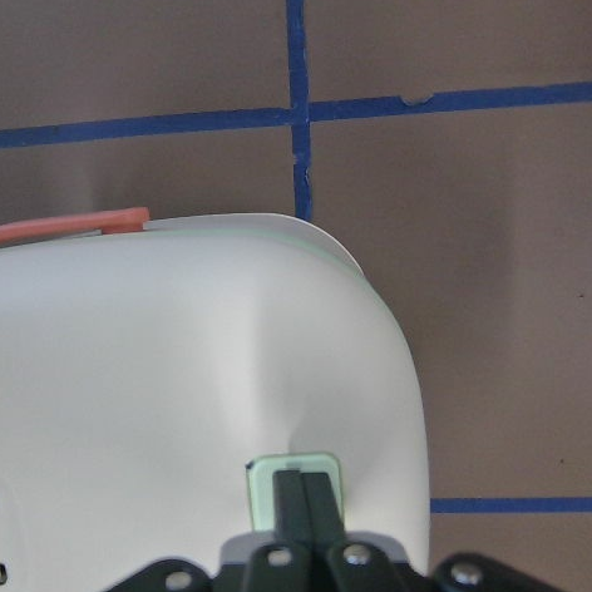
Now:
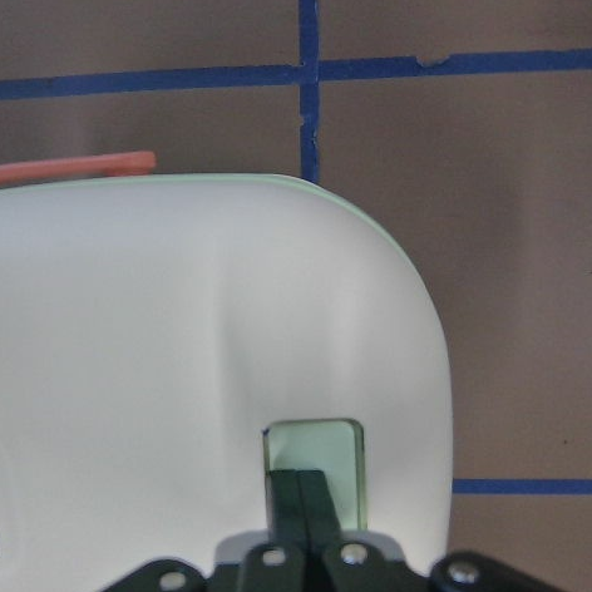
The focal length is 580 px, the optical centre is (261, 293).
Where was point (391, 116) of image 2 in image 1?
[380, 152]
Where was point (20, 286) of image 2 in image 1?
[27, 340]
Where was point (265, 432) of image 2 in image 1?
[248, 466]
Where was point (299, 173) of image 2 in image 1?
[292, 210]
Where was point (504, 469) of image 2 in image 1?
[502, 488]
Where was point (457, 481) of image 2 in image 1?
[456, 500]
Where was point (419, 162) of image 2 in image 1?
[408, 195]
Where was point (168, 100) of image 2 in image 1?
[167, 144]
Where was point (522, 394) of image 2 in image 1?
[516, 415]
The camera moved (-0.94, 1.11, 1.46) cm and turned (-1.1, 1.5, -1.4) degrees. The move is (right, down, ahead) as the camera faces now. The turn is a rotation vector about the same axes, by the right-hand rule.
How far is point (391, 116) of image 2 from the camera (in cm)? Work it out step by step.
Same point in image 1: (380, 152)
Lens distortion: small
Without the rotation = (380, 152) rotated by (1.1, -1.5, 1.4) degrees = (368, 144)
Parallax in y = 144 - 116 = 28 px
Pixels from centre = 144 - 293 = -149 px
Depth = (focal length * move down - pixels from centre * move ahead) / parallax = (580 * 1.11 - (-149) * 1.46) / 28 = (643.8 - (-217.54)) / 28 = 861.34 / 28 = 30.8 cm
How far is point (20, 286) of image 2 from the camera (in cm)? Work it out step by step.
Same point in image 1: (27, 340)
Lens distortion: small
Without the rotation = (27, 340) rotated by (1.1, -1.5, 1.4) degrees = (9, 323)
Parallax in y = 323 - 286 = 37 px
Pixels from centre = 323 - 293 = 30 px
Depth = (focal length * move down - pixels from centre * move ahead) / parallax = (580 * 1.11 - 30 * 1.46) / 37 = (643.8 - 43.8) / 37 = 600 / 37 = 16.2 cm
